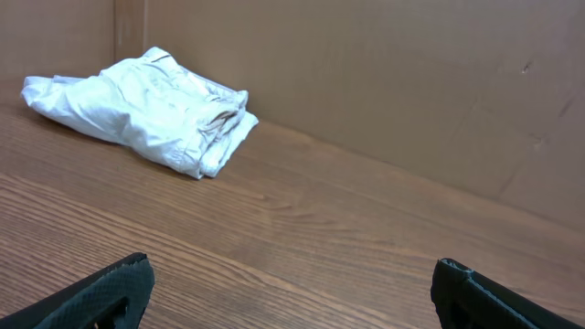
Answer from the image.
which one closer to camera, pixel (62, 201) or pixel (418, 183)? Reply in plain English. Should be pixel (62, 201).
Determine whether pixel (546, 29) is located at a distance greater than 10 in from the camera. yes
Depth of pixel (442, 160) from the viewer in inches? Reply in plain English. Close to 23.5 in.
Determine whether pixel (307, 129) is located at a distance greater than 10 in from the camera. yes
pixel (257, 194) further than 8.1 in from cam yes
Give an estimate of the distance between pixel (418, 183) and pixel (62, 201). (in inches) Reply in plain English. Estimated: 22.1 in.
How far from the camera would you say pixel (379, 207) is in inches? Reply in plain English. I'd estimate 18.4 in.
